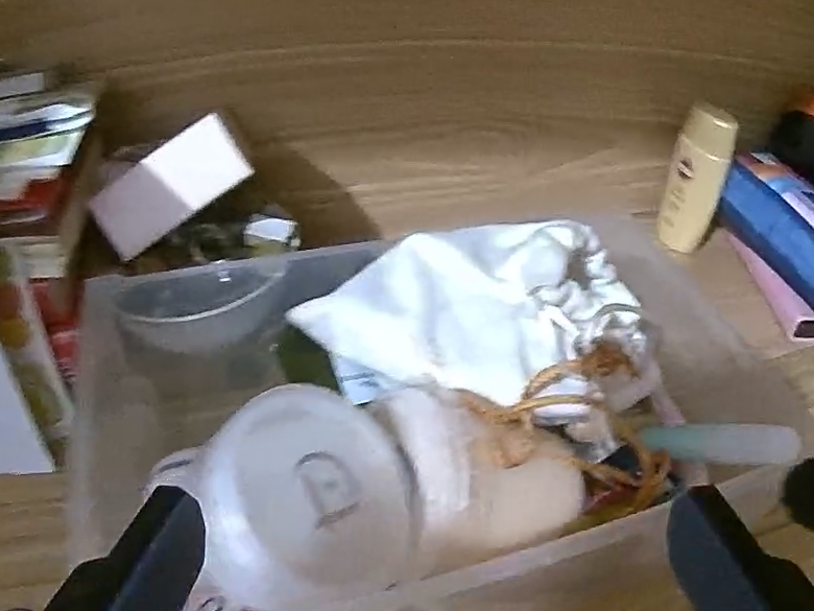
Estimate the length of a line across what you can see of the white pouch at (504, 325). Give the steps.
Physical span ≈ 10.8 cm
Edge pixels: (314, 339), (642, 316)
Span in the image = √((642 − 314)² + (339 − 316)²) = 329 px
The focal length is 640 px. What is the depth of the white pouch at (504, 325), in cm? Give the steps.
Depth = focal length × physical span / span in the image = 640 × 10.8 / 329 = 21.0 cm
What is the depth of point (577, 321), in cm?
19.6
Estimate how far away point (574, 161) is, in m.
0.405
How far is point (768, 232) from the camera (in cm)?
36.3
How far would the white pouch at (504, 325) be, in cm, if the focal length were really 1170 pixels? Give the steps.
Depth = focal length × physical span / span in the image = 1170 × 10.8 / 329 = 38.4 cm
